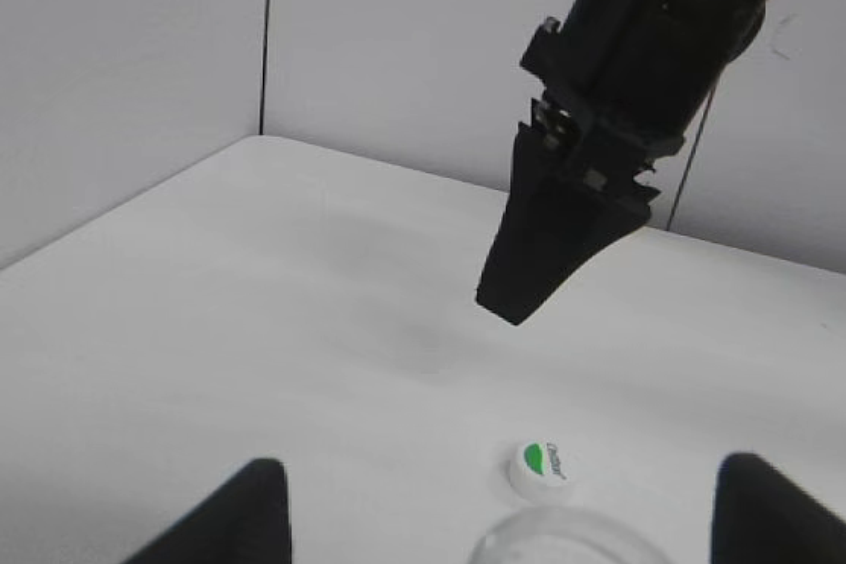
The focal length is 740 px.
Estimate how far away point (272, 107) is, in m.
0.709
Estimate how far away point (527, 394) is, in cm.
41.5
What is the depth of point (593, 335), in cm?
48.7
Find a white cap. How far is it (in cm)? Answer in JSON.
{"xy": [538, 472], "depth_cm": 34.8}
